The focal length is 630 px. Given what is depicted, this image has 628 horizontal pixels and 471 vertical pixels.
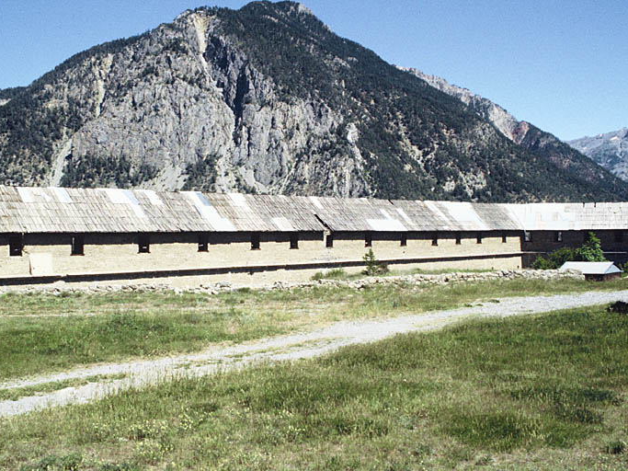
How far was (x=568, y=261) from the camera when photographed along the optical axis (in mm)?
39756

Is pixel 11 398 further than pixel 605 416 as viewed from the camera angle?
Yes

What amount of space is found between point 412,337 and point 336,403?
19.1 ft

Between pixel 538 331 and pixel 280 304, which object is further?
pixel 280 304

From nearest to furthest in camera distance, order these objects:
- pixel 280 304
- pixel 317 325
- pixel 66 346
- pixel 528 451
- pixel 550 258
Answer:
1. pixel 528 451
2. pixel 66 346
3. pixel 317 325
4. pixel 280 304
5. pixel 550 258

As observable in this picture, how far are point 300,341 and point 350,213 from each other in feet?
76.8

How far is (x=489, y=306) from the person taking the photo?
22329 millimetres

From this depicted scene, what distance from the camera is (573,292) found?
26.5 m

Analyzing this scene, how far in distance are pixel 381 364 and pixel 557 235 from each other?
3739cm

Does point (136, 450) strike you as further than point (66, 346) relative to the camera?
No

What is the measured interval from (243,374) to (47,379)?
3.99 m

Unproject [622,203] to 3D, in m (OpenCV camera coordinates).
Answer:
(22.85, -2.34, 46.08)

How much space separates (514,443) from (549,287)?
2209cm

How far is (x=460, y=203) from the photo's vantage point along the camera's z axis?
152ft

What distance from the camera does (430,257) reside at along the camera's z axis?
3991 centimetres

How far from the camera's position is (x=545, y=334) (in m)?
14.6

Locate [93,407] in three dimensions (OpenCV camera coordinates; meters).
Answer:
(-3.32, 2.59, 9.43)

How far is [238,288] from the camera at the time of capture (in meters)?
28.1

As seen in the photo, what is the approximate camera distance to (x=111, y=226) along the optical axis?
29.1m

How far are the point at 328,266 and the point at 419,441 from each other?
28222 millimetres

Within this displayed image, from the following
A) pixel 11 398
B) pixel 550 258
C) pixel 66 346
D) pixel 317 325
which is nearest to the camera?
pixel 11 398

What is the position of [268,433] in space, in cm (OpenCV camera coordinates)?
(-59, 255, 806)

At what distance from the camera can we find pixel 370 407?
29.9 feet
